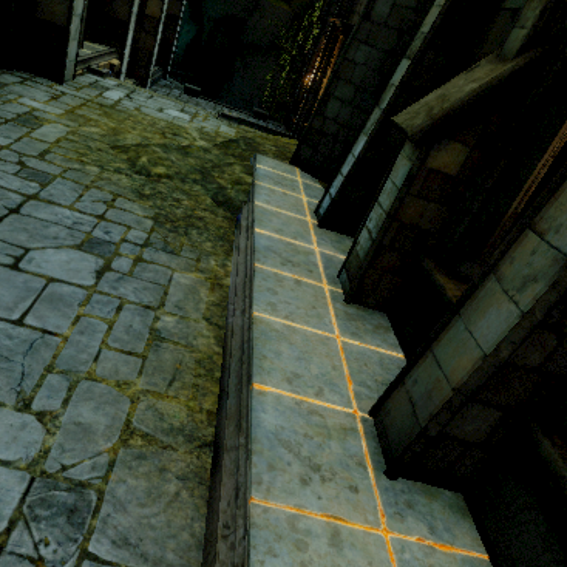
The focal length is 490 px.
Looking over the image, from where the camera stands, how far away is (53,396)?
3523 millimetres

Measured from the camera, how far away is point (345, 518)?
3.24 m

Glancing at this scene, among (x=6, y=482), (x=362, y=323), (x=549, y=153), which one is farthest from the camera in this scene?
(x=362, y=323)

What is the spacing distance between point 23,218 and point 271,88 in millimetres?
27883

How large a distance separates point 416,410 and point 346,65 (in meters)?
7.97

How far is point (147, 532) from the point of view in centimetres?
292

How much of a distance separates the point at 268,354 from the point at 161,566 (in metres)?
2.07

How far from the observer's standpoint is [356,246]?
20.7 ft

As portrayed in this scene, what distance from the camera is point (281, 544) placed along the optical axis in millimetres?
2890

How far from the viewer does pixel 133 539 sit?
2854mm

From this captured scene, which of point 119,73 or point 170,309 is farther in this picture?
point 119,73

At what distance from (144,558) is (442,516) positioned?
210 centimetres

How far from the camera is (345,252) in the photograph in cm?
748

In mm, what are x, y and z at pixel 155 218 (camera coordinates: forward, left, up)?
(6827, 1821, 898)

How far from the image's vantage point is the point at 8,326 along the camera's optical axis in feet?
13.0

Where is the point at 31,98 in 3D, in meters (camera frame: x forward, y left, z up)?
(9.60, 5.08, 3.71)

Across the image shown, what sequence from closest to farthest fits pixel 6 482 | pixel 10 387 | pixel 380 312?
pixel 6 482 < pixel 10 387 < pixel 380 312

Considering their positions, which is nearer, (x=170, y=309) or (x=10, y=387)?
(x=10, y=387)

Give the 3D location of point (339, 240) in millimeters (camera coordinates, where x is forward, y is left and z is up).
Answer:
(7848, -829, 654)

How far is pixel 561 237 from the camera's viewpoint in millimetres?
3181

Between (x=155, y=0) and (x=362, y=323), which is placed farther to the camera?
(x=155, y=0)

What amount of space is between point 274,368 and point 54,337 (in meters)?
1.92

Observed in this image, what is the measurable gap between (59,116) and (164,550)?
8.74m
